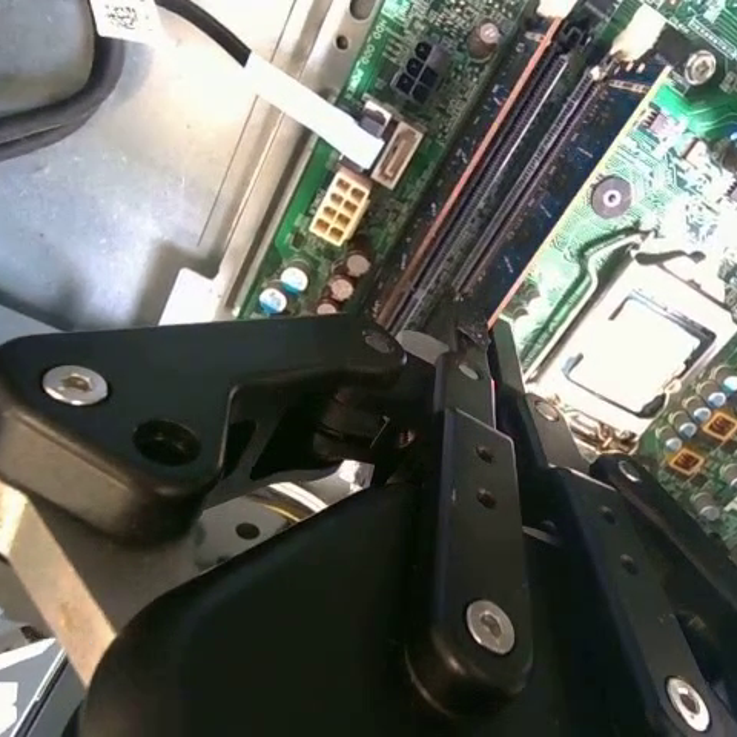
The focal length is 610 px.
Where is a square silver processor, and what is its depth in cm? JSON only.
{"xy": [651, 330], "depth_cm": 19.5}
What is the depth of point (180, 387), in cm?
7.7
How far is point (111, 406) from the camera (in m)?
0.069
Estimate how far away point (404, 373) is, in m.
0.116
